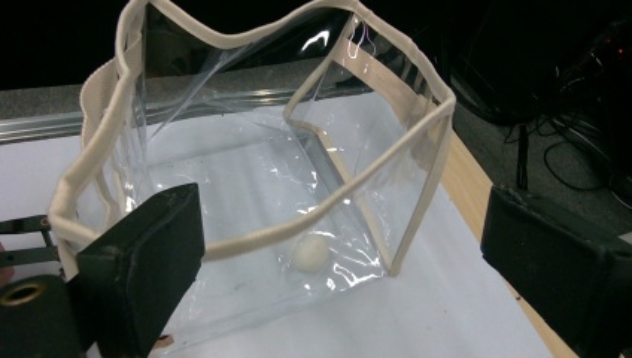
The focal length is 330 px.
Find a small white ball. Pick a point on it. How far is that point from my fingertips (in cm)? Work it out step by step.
Where the fingertips would meet: pixel (341, 197), depth ≈ 11.2 cm
Small white ball: pixel (310, 252), depth ≈ 34.2 cm
Ahead = object depth - fingertip depth = 34.2 - 11.2 = 23.0 cm
Right of the fingertips ≈ -1.4 cm
Down from the fingertips ≈ 7.2 cm
Straight-line distance = √(ahead² + right² + down²) = √(23.0² + (-1.4)² + 7.2²) = 24.1 cm
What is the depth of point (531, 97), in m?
1.375
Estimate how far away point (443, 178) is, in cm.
45.1
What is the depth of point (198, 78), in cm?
27.0
